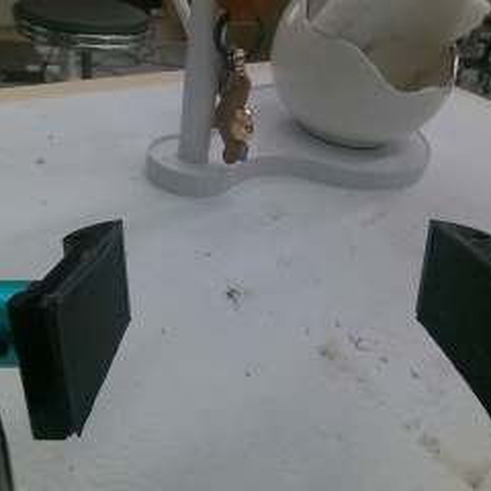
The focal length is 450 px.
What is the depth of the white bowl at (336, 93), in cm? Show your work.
Real span ≈ 12.4 cm
Edges: (273, 56), (438, 110)
Span in the image = √((438 - 273)² + (110 - 56)²) = 174 px
Distance = focal length · real span / span in the image = 450 · 12.4 / 174 = 32.1 cm
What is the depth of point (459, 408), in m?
0.183
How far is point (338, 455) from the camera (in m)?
0.158
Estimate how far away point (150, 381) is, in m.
0.170
